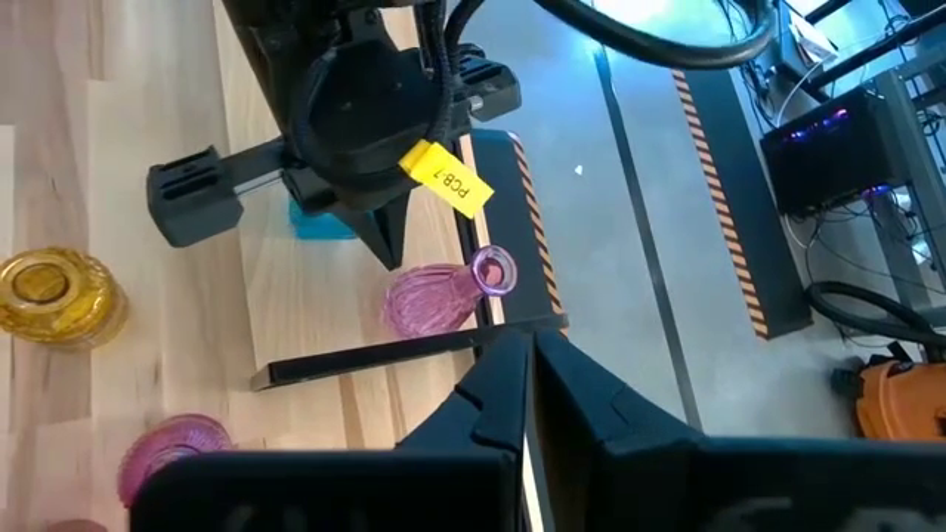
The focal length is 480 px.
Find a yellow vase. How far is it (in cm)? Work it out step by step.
Pixel: (64, 303)
Edges: (63, 249), (63, 346)
Size in the image = 346 - 249 = 97 px
Real size ~ 6.2 cm
Distance from the camera = focal length * real size / size in the image = 480 * 6.2 / 97 = 30.7 cm
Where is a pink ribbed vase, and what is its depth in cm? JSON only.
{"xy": [438, 290], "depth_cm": 36.6}
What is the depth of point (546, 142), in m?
1.828
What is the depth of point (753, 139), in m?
2.527
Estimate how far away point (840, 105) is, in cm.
224.4
